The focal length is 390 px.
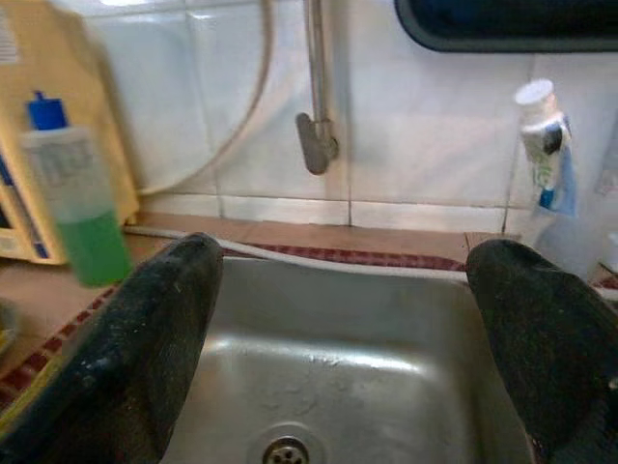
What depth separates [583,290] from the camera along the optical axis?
2.68 inches

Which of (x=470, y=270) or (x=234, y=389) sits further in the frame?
(x=234, y=389)

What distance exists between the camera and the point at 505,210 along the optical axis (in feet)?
1.53

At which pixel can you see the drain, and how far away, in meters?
(287,450), 0.425 meters

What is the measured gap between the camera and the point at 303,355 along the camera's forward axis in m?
0.52

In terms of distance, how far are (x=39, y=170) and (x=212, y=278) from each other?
0.37 metres

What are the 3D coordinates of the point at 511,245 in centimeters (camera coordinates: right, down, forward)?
(4.8, 0.4, 8.9)

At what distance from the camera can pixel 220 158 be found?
53.0 centimetres

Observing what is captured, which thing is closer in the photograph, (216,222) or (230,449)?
(230,449)

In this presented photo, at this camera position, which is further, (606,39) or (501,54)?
(501,54)

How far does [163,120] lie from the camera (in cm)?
52.9

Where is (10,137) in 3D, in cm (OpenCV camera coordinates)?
(-29.2, -8.9, 38.0)

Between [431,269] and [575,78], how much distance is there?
9.58 inches

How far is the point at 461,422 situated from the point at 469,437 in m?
0.02

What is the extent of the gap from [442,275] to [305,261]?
156 millimetres

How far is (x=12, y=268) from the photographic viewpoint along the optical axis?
47.9 cm

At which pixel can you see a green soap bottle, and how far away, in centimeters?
(71, 198), 39.0 centimeters

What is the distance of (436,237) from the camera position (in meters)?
0.48

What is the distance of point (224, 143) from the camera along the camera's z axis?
1.701ft
